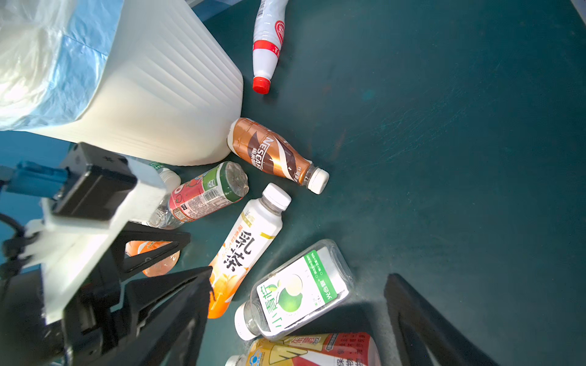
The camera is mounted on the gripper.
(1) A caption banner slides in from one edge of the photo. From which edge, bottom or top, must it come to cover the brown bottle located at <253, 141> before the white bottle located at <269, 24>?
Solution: bottom
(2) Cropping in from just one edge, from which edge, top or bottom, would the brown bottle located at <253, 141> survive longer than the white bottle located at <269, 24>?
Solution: top
